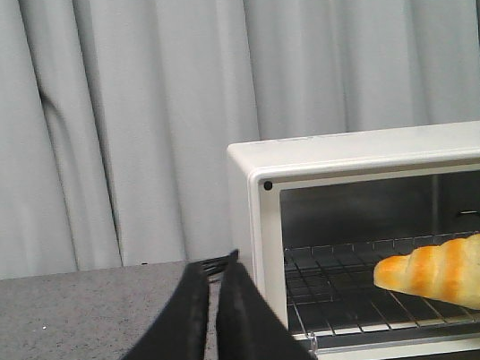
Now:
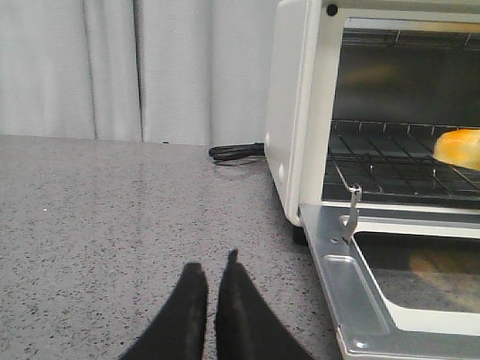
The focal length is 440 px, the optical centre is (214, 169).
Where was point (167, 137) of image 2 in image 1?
[145, 258]
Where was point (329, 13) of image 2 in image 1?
[266, 188]
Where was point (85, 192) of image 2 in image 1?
[76, 343]
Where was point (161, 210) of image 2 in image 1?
hidden
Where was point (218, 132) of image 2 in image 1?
[191, 244]
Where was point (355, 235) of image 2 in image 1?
out of view
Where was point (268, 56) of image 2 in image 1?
[226, 173]
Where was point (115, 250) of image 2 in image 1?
out of view
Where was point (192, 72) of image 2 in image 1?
[161, 198]
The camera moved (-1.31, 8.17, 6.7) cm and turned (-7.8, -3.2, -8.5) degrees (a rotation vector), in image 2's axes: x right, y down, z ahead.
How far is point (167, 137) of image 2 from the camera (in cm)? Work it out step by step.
Same point in image 1: (145, 258)
Lens distortion: small
Corrected for the turn = (145, 258) rotated by (7.8, 3.2, 8.5) degrees = (163, 188)
Parallax in y = 188 - 137 = 51 px
Pixels from centre = 188 - 169 = 19 px
Depth = (focal length * move down - pixels from centre * move ahead) / parallax = (440 * 8.17 - 19 * 6.7) / 51 = (3594.8 - 127.3) / 51 = 3467.5 / 51 = 68.0 cm
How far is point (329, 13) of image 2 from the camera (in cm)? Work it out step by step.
Same point in image 1: (266, 188)
Lens distortion: small
Corrected for the turn = (266, 188) rotated by (7.8, 3.2, 8.5) degrees = (292, 138)
Parallax in y = 138 - 13 = 125 px
Pixels from centre = 138 - 169 = -31 px
Depth = (focal length * move down - pixels from centre * move ahead) / parallax = (440 * 8.17 - (-31) * 6.7) / 125 = (3594.8 - (-207.7)) / 125 = 3802.5 / 125 = 30.4 cm
